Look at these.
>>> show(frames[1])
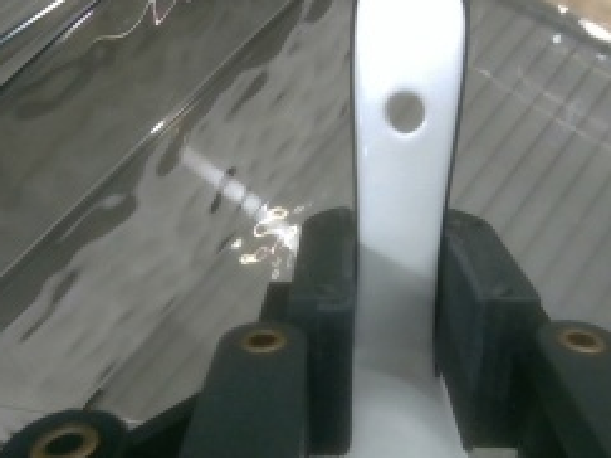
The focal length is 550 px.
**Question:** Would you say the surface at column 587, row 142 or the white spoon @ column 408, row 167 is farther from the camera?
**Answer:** The surface at column 587, row 142

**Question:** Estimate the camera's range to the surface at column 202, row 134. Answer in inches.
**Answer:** 6.3 inches

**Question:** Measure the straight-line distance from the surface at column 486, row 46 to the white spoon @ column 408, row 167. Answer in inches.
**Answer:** 7.0 inches

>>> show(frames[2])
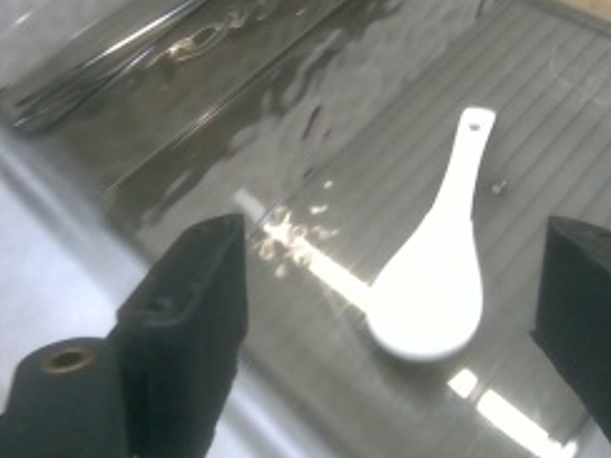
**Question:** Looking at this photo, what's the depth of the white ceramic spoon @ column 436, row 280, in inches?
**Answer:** 8.3 inches

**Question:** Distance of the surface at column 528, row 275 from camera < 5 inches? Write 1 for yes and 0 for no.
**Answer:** 0

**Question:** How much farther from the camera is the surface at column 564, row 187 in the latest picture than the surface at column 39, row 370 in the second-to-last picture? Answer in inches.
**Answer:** 3.0 inches

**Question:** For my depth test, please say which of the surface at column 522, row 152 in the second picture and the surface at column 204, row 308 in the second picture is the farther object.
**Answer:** The surface at column 522, row 152 in the second picture

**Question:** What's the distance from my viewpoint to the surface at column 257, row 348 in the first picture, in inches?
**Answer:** 2.7 inches

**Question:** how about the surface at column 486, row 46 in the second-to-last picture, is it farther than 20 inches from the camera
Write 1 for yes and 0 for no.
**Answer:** 0

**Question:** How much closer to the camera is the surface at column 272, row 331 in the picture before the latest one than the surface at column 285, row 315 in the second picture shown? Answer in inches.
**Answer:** 6.3 inches

